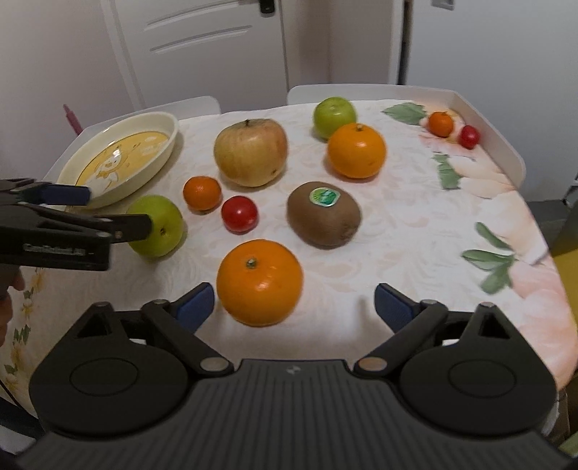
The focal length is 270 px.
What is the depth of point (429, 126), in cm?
32.0
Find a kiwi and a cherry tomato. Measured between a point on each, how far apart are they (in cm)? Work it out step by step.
Kiwi: pixel (324, 214), depth ≈ 19.6 cm
Cherry tomato: pixel (239, 213), depth ≈ 22.0 cm
Gap across the image ≈ 6.7 cm
Depth gap = 22.0 - 19.6 = 2.4 cm
Total distance = √(gap across the image² + depth gap²) = √(6.7² + 2.4²) = 7.1 cm
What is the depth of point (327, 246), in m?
0.22
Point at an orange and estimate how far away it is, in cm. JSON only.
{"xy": [259, 276], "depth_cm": 15.8}
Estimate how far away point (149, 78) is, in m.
1.05
